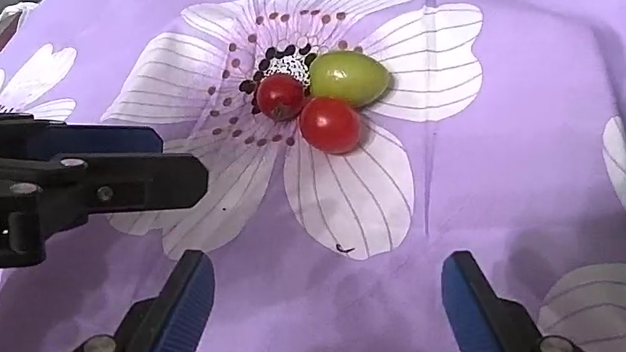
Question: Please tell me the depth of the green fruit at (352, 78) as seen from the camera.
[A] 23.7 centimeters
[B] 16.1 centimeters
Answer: A

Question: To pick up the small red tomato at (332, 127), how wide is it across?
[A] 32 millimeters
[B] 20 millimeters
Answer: A

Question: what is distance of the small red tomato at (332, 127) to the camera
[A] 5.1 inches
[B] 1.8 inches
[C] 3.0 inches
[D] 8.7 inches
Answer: D

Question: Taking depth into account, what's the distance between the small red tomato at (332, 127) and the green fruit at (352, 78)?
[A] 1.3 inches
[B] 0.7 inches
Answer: A

